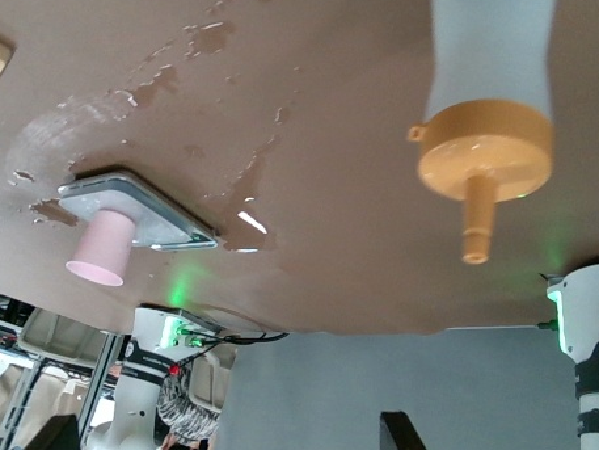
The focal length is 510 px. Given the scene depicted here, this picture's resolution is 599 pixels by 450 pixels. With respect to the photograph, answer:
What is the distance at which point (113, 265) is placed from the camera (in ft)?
2.056

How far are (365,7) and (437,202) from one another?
0.269 meters

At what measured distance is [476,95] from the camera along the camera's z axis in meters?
0.213

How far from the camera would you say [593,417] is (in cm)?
53.8

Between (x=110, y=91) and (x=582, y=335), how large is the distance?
57.2 centimetres

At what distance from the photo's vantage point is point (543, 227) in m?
0.568

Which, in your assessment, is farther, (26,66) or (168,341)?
(168,341)

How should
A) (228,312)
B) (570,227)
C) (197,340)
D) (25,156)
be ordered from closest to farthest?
(570,227)
(25,156)
(228,312)
(197,340)

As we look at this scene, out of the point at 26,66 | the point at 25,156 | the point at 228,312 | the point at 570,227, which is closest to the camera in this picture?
the point at 26,66

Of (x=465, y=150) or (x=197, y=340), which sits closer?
(x=465, y=150)

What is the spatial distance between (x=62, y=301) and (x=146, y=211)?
1.042 metres

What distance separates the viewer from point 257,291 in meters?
1.000

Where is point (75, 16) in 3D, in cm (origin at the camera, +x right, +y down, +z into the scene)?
(-18.5, -17.2, 40.7)

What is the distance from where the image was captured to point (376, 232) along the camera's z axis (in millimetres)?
661

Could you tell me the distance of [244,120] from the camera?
0.494 metres

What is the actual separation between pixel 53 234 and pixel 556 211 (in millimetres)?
835

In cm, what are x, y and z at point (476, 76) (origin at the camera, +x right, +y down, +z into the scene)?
(7.4, -6.2, 21.9)

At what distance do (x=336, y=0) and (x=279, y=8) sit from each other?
42 millimetres

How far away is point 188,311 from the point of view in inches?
50.30

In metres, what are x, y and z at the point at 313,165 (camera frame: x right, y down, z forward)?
(0.015, -0.063, 0.546)

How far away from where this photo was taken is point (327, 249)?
0.744m

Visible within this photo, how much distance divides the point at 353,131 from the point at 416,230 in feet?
0.666

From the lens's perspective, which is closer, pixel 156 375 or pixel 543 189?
pixel 543 189
